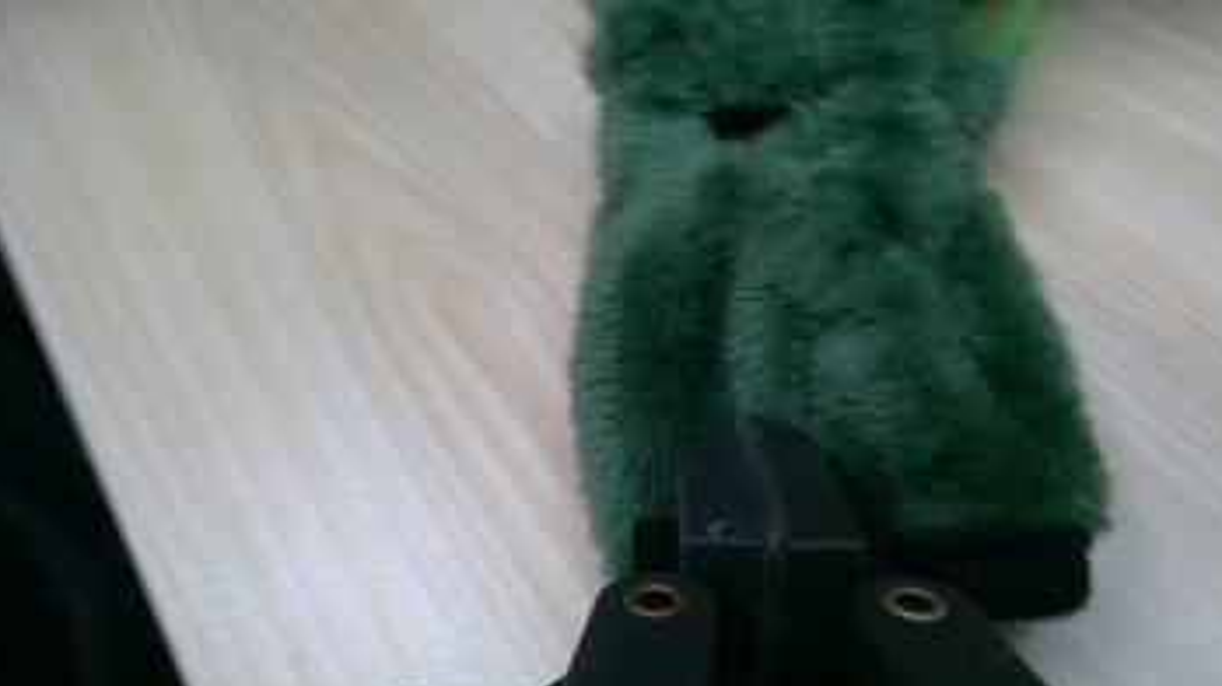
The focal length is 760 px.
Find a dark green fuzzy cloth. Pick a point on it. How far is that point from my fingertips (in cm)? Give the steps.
Where the fingertips would meet: at (724, 464), depth ≈ 11.2 cm
Dark green fuzzy cloth: at (810, 295), depth ≈ 9.6 cm
Forward = object depth - fingertip depth = 9.6 - 11.2 = -1.6 cm
Right of the fingertips ≈ 1.0 cm
Down from the fingertips ≈ -2.2 cm
Total distance = sqrt(forward^2 + right^2 + down^2) = sqrt((-1.6)^2 + 1.0^2 + (-2.2)^2) = 2.9 cm
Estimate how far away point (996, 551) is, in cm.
8.1
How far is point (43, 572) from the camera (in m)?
0.204
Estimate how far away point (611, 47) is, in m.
0.138
